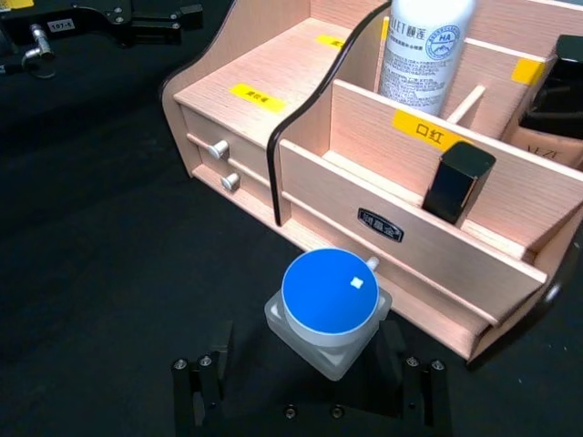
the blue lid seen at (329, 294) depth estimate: 7.7in
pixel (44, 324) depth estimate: 10.0in
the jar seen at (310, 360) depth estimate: 8.5in
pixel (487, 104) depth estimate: 9.4in
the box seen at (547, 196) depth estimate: 7.4in
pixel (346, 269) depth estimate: 8.1in
